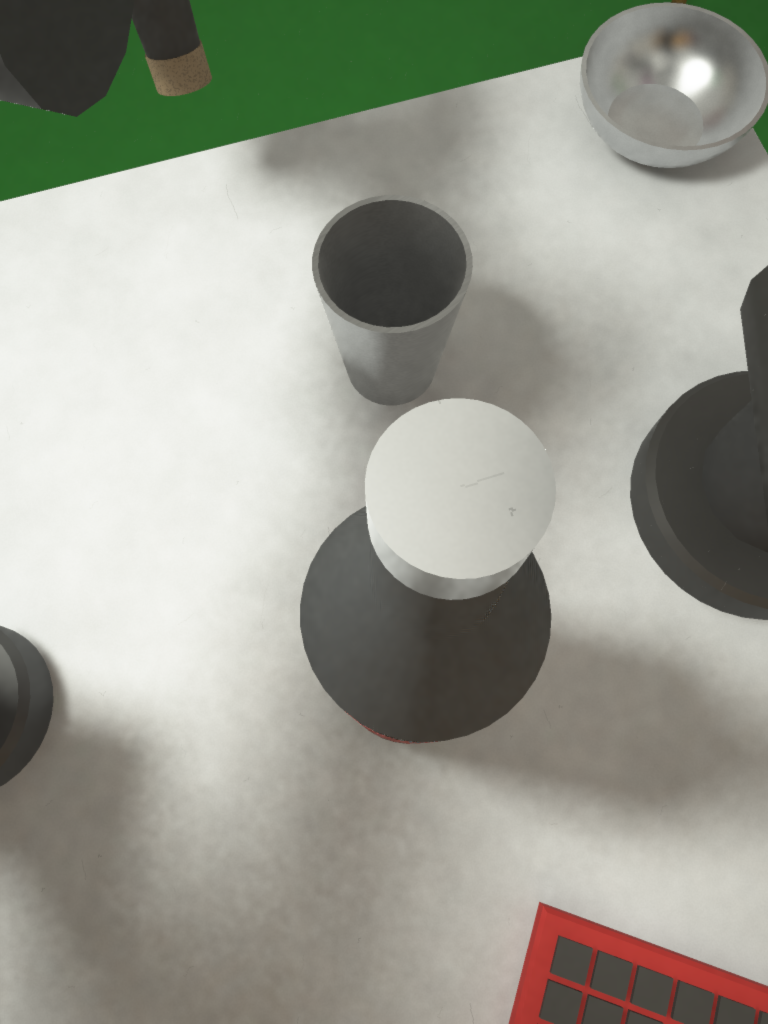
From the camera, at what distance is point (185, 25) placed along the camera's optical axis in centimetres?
37.5

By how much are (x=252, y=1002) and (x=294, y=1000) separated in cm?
2.0

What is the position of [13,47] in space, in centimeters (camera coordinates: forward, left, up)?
(16.4, 8.0, 10.0)

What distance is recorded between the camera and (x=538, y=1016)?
34.6 cm

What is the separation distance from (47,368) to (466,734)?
1.203ft

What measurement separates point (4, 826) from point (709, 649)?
37.9 centimetres

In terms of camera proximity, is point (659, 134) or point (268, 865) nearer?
point (268, 865)

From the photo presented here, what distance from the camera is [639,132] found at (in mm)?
506

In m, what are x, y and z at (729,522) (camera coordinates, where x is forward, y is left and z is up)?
(0.387, -0.177, -0.005)

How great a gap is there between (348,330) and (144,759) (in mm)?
243

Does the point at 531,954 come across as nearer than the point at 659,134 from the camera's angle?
Yes

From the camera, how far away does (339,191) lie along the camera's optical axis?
49.8 centimetres

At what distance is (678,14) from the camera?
19.40 inches

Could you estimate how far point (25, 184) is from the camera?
1423 mm

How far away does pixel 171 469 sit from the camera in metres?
0.441

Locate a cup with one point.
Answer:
(392,286)

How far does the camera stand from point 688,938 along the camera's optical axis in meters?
0.368

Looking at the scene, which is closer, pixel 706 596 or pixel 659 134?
pixel 706 596
